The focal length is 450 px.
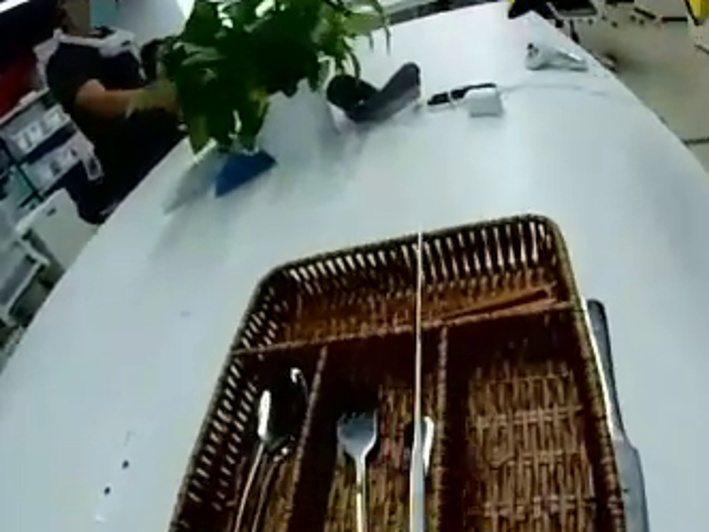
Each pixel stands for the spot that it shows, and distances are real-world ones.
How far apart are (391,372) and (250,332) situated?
0.12 metres

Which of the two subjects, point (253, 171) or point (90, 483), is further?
point (253, 171)

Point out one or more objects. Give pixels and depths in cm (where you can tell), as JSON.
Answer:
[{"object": "potted plant", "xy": [257, 52], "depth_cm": 58.4}, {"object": "fork", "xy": [357, 447], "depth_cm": 26.6}, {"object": "white table", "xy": [118, 340], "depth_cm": 54.5}, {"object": "knife", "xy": [417, 383]}, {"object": "spoon", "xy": [263, 458], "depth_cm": 30.0}, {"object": "brown wicker basket", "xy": [534, 404], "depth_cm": 25.0}]

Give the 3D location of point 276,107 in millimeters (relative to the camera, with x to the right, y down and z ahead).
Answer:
(-129, -253, 687)

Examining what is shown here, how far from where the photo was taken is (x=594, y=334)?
275mm

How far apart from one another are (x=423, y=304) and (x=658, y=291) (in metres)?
0.19

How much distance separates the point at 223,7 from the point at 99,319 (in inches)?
21.46

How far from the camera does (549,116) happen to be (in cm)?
55.9

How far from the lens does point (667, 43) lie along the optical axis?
2.62 meters

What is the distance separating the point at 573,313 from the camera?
23.7 cm

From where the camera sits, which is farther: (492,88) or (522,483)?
(492,88)

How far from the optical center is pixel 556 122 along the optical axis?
1.766 feet

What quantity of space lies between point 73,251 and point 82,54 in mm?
1668

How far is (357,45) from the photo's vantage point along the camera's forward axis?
1.51 m

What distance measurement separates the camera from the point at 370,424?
0.905 ft

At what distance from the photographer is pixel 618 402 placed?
0.23 meters

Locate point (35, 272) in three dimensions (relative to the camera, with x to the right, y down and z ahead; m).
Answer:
(-1.875, -0.025, 2.152)

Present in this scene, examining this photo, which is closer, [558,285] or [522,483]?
[522,483]
